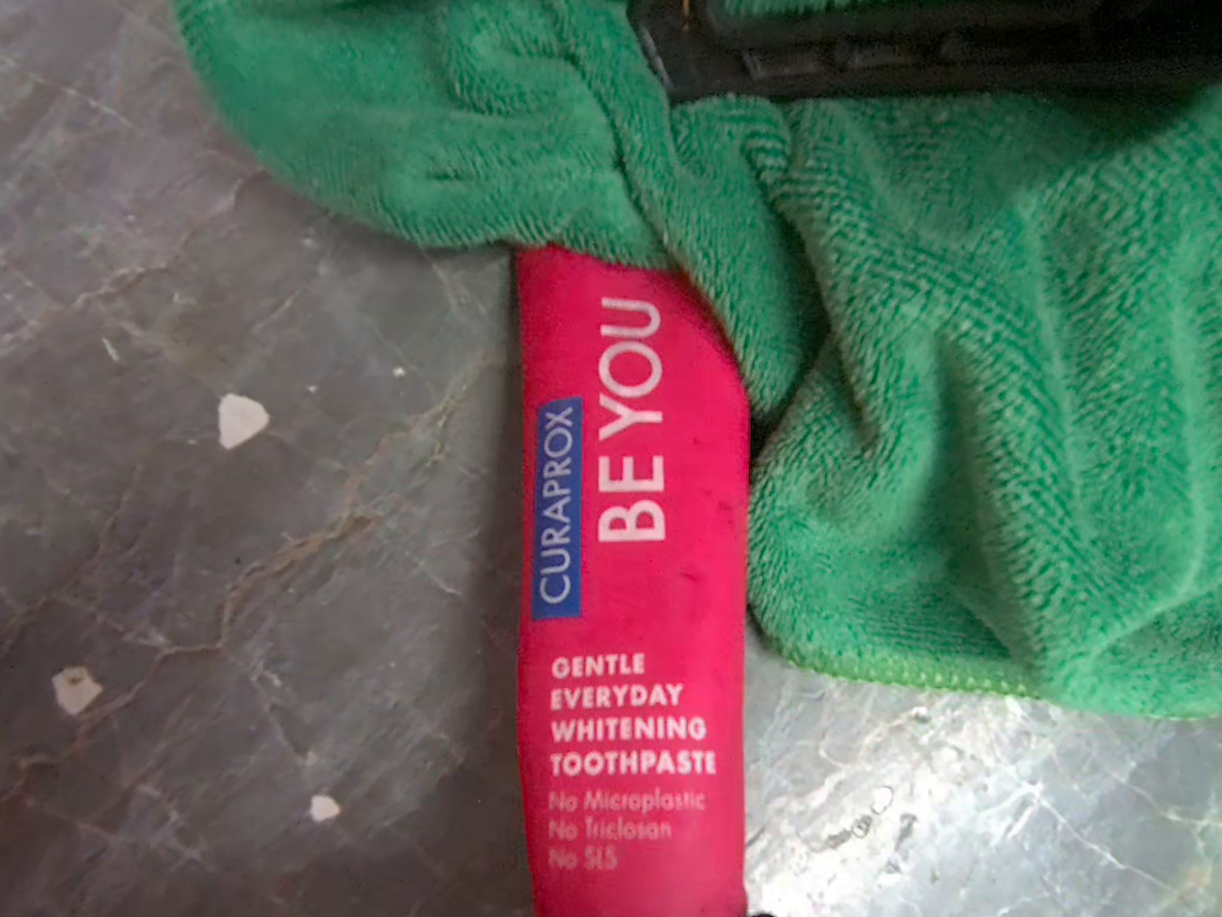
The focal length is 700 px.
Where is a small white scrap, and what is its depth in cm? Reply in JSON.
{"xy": [243, 419], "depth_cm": 12.0}
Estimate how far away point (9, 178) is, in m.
0.121
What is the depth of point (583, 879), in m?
0.087
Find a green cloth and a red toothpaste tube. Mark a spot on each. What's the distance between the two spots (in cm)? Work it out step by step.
Green cloth: pixel (1157, 363), depth: about 8.4 cm
Red toothpaste tube: pixel (635, 410), depth: about 10.0 cm
Gap in the image plane: about 6.4 cm
Depth gap = 10.0 - 8.4 = 1.6 cm
Total distance = sqrt(gap in the image plane^2 + depth gap^2) = sqrt(6.4^2 + 1.6^2) = 6.6 cm
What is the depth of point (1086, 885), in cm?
12.7
